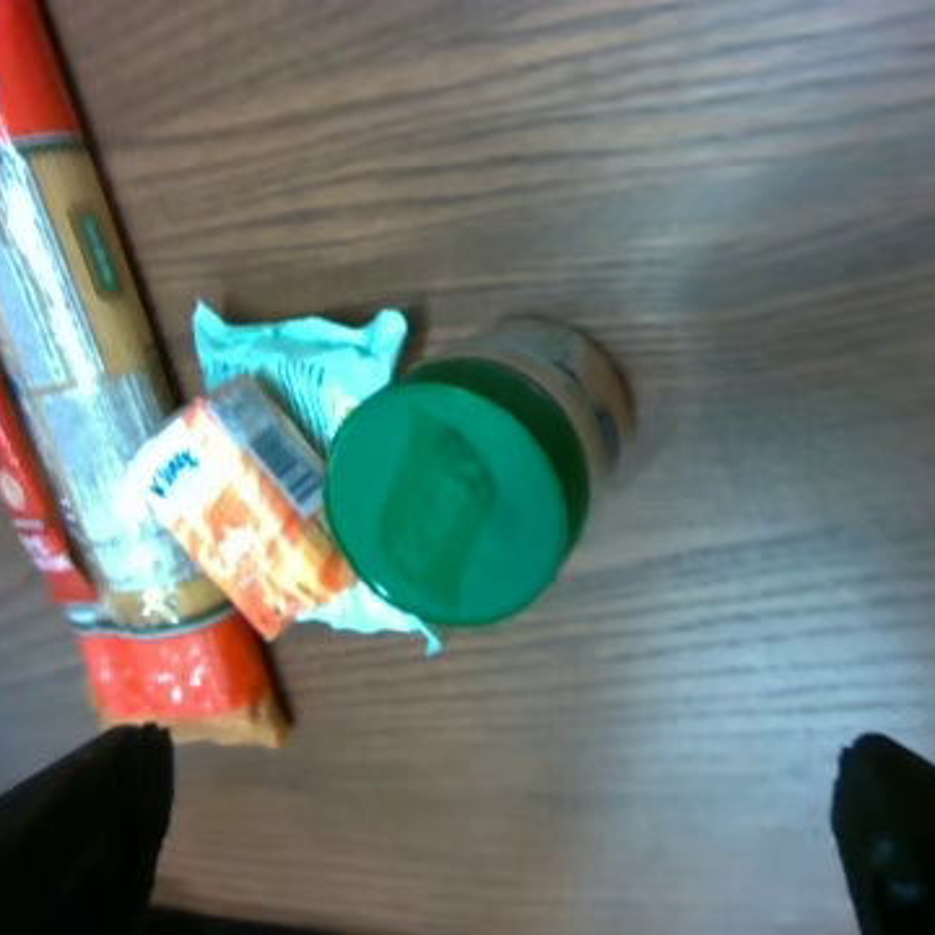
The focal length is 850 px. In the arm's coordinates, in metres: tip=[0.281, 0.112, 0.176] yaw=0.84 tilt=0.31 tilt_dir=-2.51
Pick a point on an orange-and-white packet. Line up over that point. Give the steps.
Orange-and-white packet: pixel (227, 479)
Going straight down, the gripper lands at: (687, 373)
Gap right in the picture ≈ -0.128 m
Gap up in the picture ≈ -0.029 m
Picture right, in the arm's axes = (cos(yaw), sin(yaw)) = (cos(0.84), sin(0.84)) = (0.667, 0.745)
Picture up, in the arm's axes = (-sin(yaw), cos(yaw)) = (-0.745, 0.667)
Move = gap right × picture right + gap up × picture up = -0.128 × (0.667, 0.745) + (-0.029) × (-0.745, 0.667) = (-0.064, -0.115) m
New position = tip + move = (0.281, 0.112) + (-0.064, -0.115) = (0.217, -0.003) m
Length of the move = √((-0.064)² + (-0.115)²) = 0.132 m
Lined up to begin with (within 0.02 m)? 0.132 ≥ 0.02, so no
